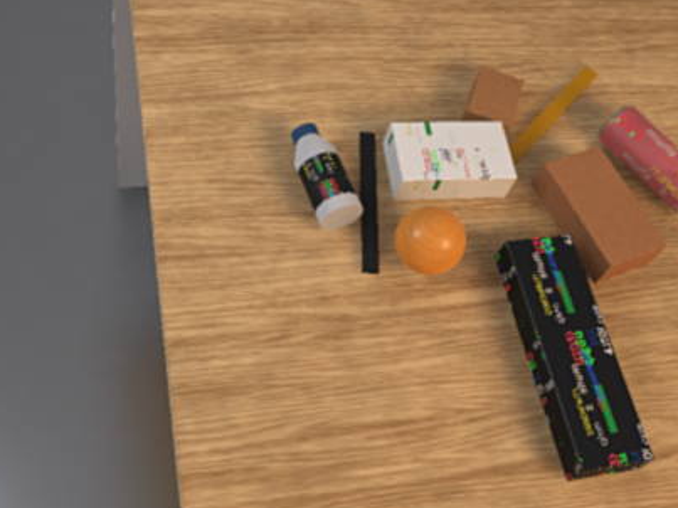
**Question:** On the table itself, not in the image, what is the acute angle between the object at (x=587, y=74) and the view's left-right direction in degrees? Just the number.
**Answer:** 51

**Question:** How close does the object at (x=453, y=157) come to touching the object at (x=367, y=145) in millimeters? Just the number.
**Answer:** 10

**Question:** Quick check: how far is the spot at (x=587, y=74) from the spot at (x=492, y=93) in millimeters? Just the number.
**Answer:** 157

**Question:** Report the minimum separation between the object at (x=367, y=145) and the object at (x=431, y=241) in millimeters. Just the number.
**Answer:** 19

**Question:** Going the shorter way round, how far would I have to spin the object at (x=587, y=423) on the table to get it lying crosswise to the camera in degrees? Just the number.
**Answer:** 78

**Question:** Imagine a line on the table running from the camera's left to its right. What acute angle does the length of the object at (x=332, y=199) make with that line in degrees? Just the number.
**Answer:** 68

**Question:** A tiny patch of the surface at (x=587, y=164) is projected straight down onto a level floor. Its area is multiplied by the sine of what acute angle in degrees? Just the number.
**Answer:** 90

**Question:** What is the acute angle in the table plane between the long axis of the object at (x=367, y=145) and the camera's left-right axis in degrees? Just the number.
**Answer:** 90

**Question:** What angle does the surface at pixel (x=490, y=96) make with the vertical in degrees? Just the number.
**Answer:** 90

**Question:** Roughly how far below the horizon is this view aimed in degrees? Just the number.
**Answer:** 59

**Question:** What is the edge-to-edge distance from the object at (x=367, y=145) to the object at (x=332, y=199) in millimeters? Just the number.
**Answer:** 8

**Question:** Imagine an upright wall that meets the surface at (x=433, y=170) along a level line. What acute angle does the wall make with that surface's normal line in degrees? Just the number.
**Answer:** 2

